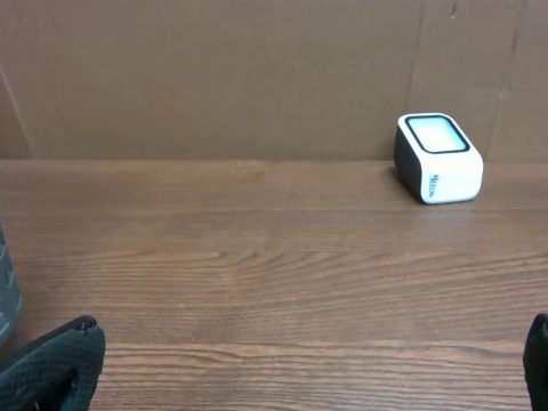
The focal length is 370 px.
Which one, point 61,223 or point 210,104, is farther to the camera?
point 210,104

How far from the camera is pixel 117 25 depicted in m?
0.577

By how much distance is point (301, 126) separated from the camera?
615mm

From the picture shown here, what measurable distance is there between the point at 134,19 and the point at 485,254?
579 mm

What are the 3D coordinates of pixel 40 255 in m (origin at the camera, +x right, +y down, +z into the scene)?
(-0.250, 0.054, 0.417)

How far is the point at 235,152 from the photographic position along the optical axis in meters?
0.654

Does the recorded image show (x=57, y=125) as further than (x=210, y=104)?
Yes

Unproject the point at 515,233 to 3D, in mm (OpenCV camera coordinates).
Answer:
(288, 33, 418)

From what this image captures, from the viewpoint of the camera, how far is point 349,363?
280mm

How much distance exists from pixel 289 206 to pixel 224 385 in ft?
0.862

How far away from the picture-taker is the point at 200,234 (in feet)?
1.445

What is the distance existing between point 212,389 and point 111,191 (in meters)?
0.366

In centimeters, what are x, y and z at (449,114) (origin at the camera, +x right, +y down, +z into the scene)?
(28.2, -14.6, 57.5)

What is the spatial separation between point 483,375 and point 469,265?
135mm

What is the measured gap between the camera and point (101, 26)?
0.581m

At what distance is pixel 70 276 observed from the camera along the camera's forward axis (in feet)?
1.261

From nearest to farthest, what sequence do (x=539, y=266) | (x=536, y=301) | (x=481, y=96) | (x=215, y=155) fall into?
1. (x=536, y=301)
2. (x=539, y=266)
3. (x=481, y=96)
4. (x=215, y=155)

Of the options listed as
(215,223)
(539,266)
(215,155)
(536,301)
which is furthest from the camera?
(215,155)

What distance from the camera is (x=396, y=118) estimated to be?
588 millimetres

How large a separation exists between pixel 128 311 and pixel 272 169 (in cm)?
32.1

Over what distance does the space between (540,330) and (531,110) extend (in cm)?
61.5

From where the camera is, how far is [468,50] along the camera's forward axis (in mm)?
526

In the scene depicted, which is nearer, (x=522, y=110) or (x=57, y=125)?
(x=522, y=110)
